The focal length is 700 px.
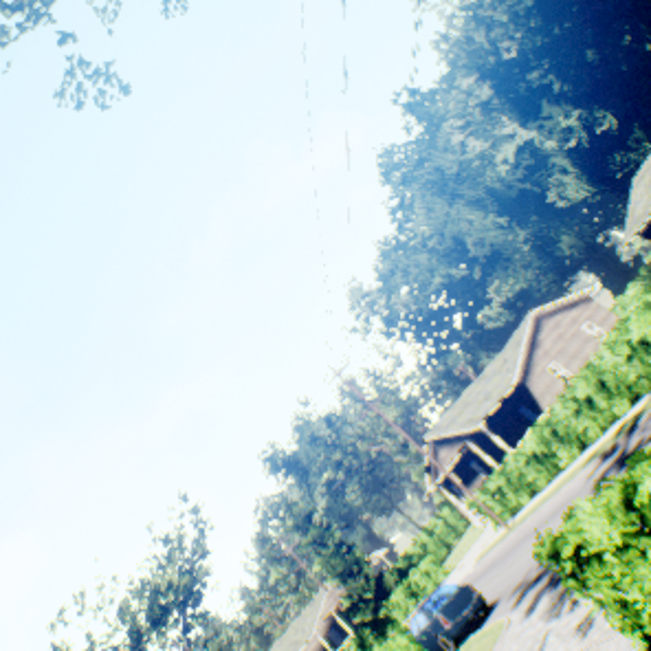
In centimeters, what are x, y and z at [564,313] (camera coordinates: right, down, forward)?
(1693, -171, 5673)

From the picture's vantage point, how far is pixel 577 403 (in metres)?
36.1

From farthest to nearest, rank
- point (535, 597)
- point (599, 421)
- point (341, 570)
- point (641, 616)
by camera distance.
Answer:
point (341, 570)
point (599, 421)
point (535, 597)
point (641, 616)

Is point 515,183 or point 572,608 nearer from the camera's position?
point 572,608

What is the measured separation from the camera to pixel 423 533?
2925 inches

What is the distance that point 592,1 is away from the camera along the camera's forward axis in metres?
49.7

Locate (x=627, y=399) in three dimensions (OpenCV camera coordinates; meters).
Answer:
(12.70, 2.60, 34.88)

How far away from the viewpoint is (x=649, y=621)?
12394 millimetres

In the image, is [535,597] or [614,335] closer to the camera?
[535,597]

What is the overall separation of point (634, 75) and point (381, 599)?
46.2 meters

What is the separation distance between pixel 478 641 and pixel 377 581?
138ft

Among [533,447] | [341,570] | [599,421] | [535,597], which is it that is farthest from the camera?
[341,570]

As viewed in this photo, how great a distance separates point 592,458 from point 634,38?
32956mm

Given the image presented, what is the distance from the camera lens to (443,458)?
55.8 metres

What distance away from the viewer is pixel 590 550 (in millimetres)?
11315

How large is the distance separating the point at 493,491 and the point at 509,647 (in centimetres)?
2665

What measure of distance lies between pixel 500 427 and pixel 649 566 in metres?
47.9

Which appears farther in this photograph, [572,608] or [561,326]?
[561,326]

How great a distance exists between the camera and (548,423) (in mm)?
38889

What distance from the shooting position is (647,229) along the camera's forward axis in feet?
150

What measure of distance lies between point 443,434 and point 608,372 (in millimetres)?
20343

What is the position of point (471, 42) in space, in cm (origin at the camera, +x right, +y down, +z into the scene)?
(1168, -2325, 5662)

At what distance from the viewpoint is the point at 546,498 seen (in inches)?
1446
